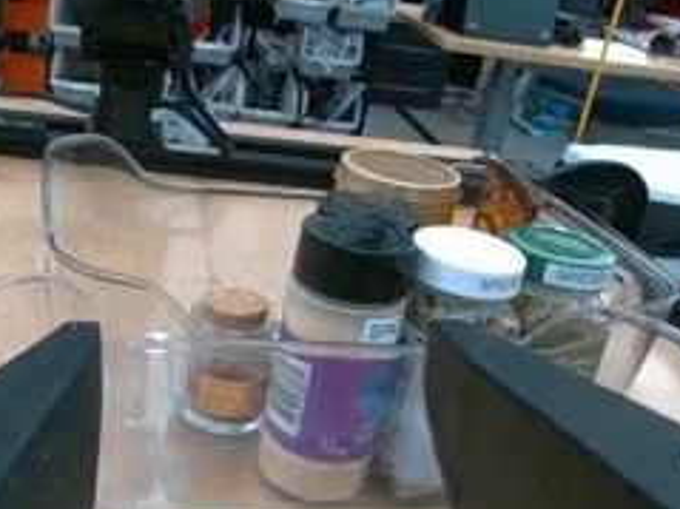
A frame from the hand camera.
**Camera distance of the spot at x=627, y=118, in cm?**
around 349.7 centimeters

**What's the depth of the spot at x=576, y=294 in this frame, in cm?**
around 39.4 centimeters

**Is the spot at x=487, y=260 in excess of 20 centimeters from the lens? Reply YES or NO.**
YES

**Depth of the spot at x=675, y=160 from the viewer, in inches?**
around 84.4 inches

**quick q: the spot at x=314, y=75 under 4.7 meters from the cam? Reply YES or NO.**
YES

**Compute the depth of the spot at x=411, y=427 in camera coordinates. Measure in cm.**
around 38.5 centimeters

